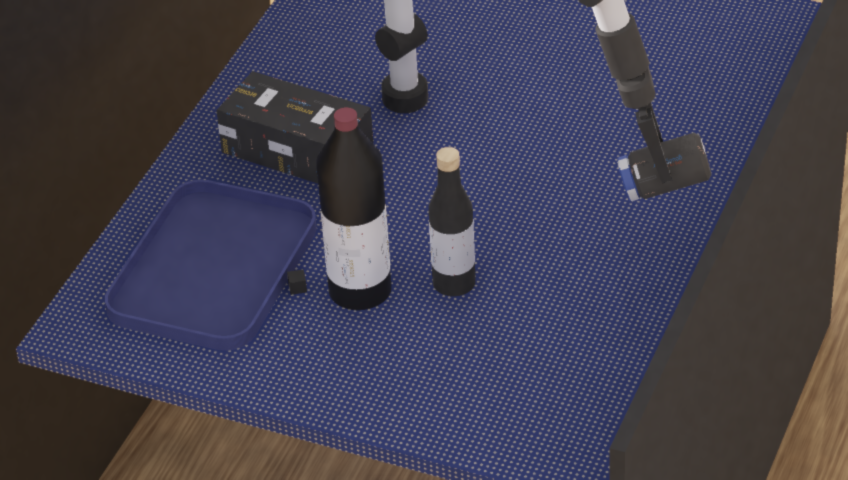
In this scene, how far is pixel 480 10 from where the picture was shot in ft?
12.787

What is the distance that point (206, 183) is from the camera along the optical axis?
11.758 ft

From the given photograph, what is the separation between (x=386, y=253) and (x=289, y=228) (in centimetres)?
21.6

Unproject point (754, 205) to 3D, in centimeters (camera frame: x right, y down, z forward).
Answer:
(45.9, -4.8, 343.3)

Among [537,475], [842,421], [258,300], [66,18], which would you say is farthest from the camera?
[842,421]

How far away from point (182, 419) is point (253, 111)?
0.809m

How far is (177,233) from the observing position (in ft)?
11.588

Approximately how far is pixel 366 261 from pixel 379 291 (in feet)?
0.217

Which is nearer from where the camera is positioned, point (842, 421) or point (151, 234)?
point (151, 234)

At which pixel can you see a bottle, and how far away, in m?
(353, 216), 3.286 m

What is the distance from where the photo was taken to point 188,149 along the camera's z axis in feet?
12.057

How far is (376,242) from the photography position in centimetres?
333.3

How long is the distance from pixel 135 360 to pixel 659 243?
75.0cm

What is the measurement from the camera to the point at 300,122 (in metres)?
3.579

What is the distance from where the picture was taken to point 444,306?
11.154ft

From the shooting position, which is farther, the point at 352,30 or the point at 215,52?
the point at 215,52

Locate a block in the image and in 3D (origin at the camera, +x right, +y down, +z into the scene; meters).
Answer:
(297, 282), at (-0.175, 0.059, 3.417)

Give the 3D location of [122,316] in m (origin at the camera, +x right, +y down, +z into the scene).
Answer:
(-0.412, 0.105, 3.381)

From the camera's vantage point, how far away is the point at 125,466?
4.147 metres
